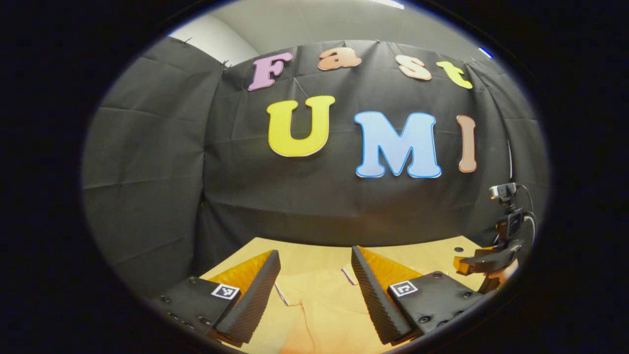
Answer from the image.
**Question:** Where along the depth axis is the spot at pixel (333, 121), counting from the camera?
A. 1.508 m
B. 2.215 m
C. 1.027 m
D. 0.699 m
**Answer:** D.

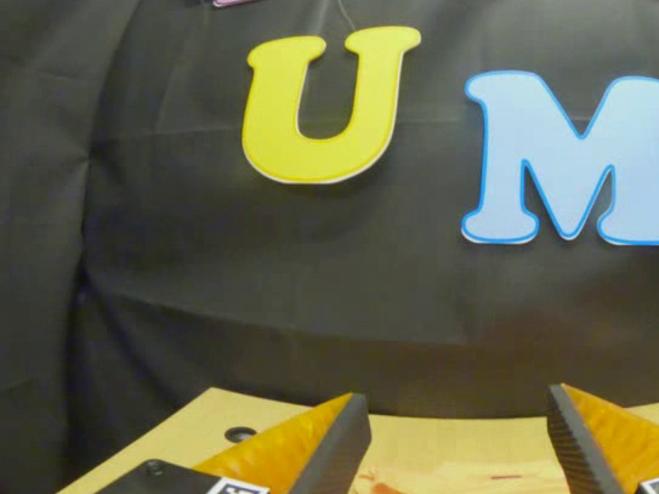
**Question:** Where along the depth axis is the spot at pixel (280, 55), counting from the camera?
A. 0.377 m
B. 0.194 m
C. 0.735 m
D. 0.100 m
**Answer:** C.

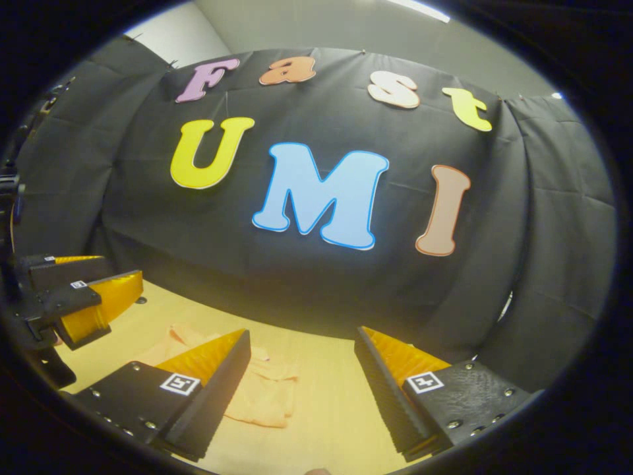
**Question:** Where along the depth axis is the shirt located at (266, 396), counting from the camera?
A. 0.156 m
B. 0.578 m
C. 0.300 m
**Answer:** C.

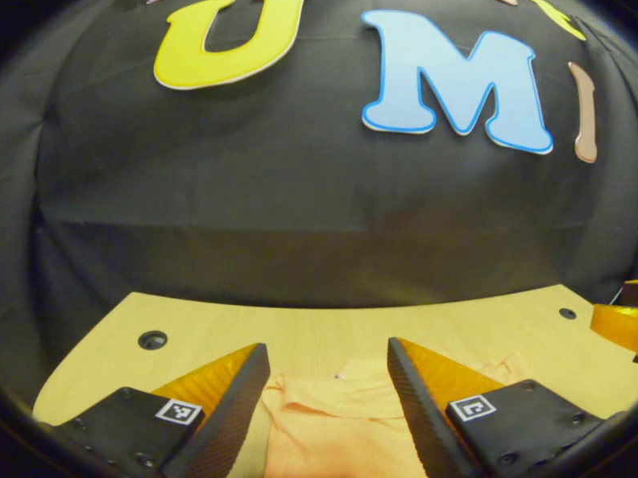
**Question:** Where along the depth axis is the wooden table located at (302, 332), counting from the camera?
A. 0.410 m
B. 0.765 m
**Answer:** A.

